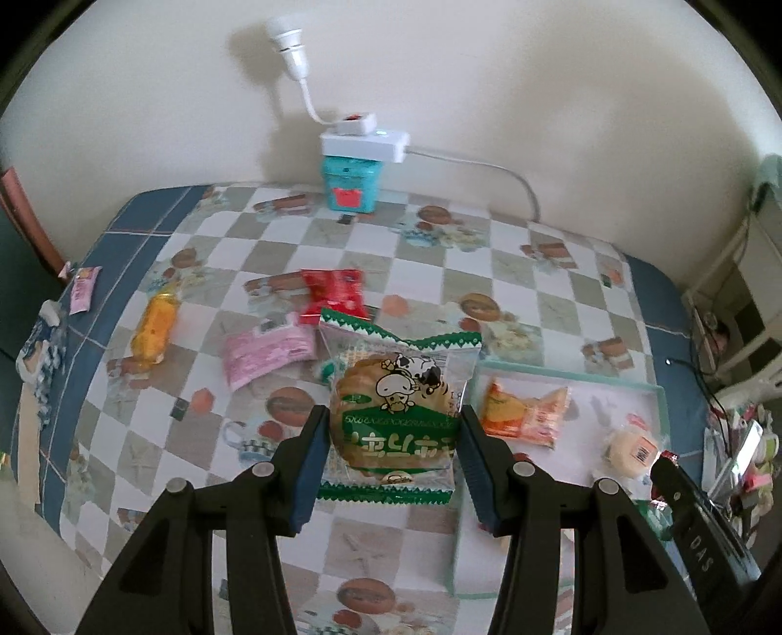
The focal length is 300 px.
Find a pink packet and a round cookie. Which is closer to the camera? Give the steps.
Pink packet: pixel (266, 351), depth ≈ 27.1 cm
Round cookie: pixel (397, 420), depth ≈ 10.4 cm
Depths: 10.4 < 27.1
Answer: round cookie
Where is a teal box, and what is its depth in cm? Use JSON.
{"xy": [351, 188], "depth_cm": 38.0}
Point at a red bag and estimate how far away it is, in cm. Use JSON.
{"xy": [335, 293], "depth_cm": 29.5}
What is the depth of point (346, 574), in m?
0.204
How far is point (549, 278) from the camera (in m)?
0.387
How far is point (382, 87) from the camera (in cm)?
30.5
